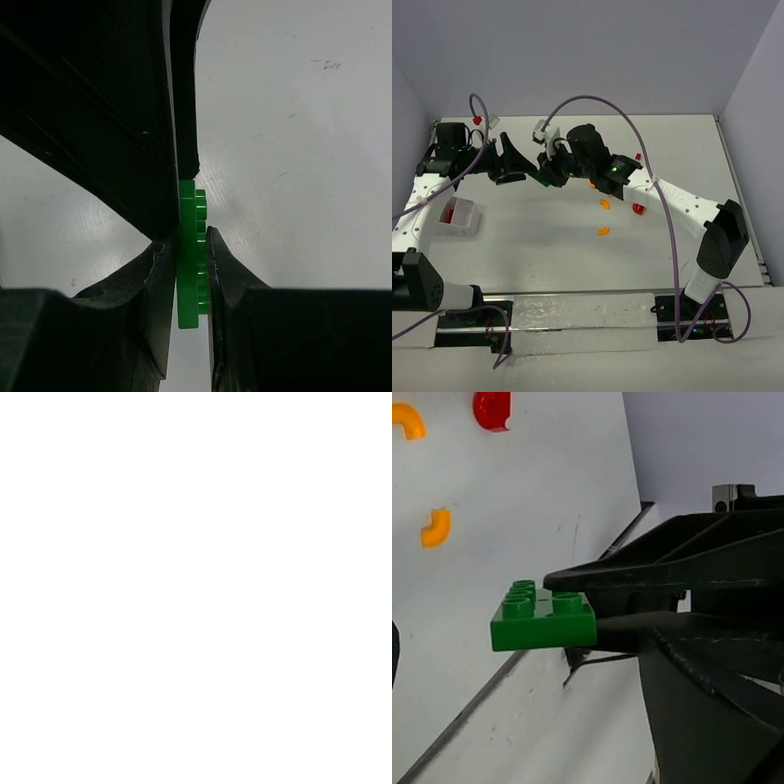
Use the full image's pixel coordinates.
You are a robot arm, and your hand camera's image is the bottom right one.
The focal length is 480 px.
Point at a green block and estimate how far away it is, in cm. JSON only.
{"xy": [543, 619], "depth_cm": 14.0}
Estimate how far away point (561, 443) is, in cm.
63.0
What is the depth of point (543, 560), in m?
0.610
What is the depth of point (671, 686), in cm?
11.6
